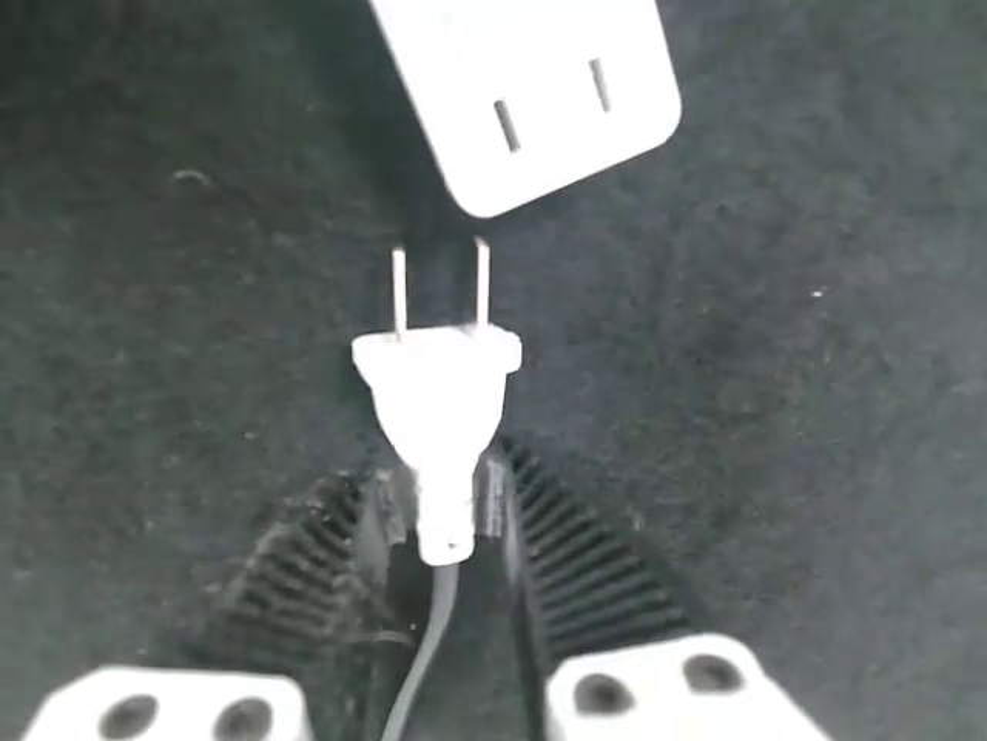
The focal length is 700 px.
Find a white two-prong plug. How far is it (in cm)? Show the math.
Pixel: (435, 378)
Endpoints: (378, 421), (505, 378)
Span in the image = √((505 - 378)² + (421 - 378)²) = 134 px
Physical span ≈ 2.2 cm
Depth = focal length × physical span / span in the image = 700 × 2.2 / 134 = 11.5 cm
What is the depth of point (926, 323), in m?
0.123
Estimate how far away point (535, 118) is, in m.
0.085
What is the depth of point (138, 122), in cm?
9.8
